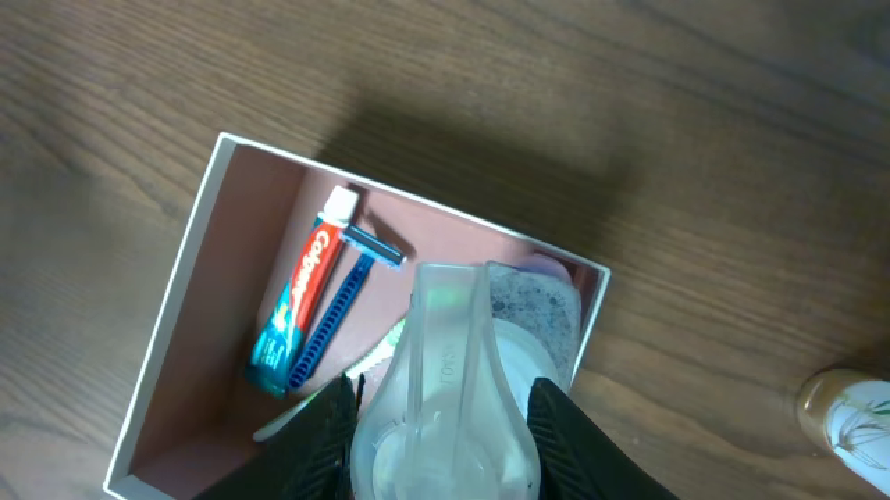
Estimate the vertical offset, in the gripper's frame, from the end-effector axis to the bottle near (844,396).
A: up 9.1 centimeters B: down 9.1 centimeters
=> B
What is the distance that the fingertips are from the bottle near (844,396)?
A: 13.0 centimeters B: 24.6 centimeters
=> B
